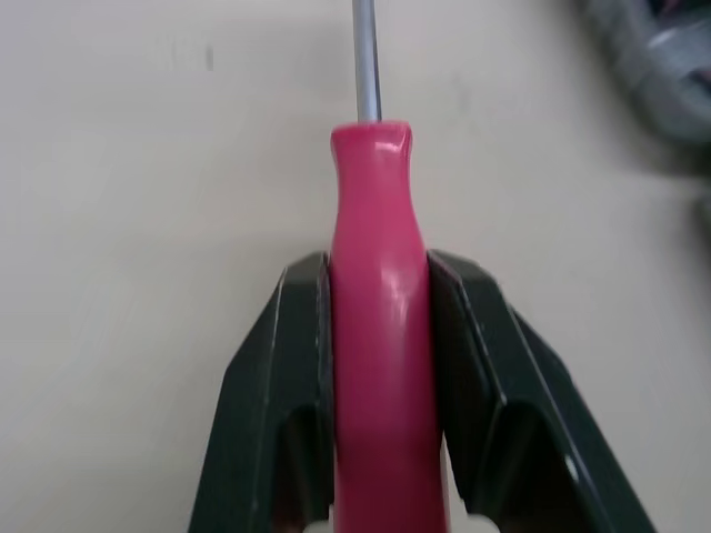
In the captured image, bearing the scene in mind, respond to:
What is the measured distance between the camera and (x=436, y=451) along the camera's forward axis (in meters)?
0.069

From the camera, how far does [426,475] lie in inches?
2.66

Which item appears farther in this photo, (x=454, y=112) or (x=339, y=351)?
(x=454, y=112)

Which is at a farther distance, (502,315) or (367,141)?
(367,141)

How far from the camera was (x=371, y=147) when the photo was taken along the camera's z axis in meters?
0.090

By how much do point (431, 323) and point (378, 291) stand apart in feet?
0.038

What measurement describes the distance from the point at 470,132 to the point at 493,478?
9.3 cm

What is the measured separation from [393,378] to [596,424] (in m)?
0.029

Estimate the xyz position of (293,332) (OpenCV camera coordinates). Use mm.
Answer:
(-9, 10, 63)

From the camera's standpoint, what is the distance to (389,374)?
0.070 m

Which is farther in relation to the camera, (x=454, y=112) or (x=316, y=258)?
(x=454, y=112)

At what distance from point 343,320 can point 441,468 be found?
0.095 feet

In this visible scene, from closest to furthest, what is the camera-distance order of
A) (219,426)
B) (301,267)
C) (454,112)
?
(219,426) < (301,267) < (454,112)

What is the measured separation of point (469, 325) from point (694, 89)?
0.120 meters

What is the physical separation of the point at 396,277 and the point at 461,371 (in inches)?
0.83

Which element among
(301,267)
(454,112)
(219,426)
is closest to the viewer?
(219,426)

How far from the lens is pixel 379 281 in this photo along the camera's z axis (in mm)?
77

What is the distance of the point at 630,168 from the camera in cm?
12.1

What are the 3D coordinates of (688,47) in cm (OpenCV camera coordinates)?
(10.0, -6.6, 13.1)

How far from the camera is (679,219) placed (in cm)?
11.5

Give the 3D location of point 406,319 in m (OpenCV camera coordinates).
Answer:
(0.008, 0.009, 0.075)

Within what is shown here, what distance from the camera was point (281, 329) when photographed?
6.3cm

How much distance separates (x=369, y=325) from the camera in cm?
7.4
